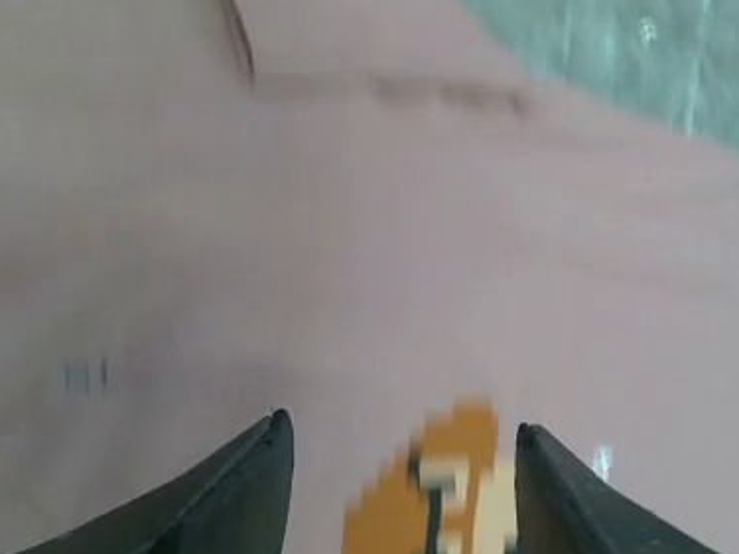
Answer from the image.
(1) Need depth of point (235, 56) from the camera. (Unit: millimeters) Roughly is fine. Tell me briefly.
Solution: Around 262 millimetres.
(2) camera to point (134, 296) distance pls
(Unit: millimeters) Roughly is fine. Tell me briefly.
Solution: Somewhere near 248 millimetres.
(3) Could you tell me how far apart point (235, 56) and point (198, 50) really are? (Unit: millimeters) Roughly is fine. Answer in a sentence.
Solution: That's roughly 13 millimetres.
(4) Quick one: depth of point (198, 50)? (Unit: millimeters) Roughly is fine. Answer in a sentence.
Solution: The camera is 255 millimetres from point (198, 50).
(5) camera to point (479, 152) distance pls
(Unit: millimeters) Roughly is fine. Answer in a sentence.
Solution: The camera is 324 millimetres from point (479, 152).
